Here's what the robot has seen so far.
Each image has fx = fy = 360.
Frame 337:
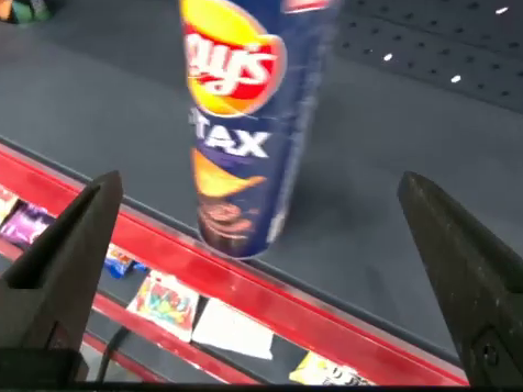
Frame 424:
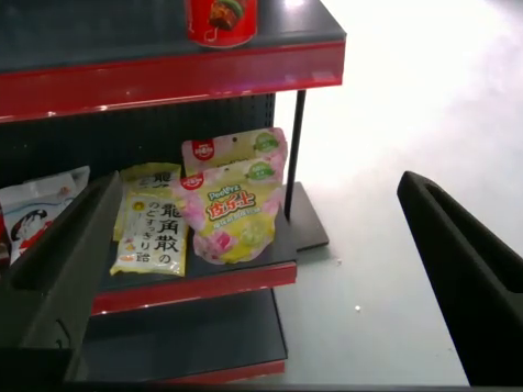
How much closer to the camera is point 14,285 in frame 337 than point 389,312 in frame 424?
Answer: 45.1 inches.
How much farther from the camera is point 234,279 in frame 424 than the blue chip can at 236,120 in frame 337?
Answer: 20.5 inches.
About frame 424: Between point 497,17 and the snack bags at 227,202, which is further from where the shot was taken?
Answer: Point 497,17.
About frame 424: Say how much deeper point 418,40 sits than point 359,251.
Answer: 32.7 inches.
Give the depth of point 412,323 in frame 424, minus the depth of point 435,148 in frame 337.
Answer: 33.3 inches.
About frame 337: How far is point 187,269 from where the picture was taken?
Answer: 10.9 inches.
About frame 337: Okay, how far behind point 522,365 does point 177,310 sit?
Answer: 21.8 inches.
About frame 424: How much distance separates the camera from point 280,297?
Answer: 48.0 inches.
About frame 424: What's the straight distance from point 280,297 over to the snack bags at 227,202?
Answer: 28.9 inches.
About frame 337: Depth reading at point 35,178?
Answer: 11.7 inches.
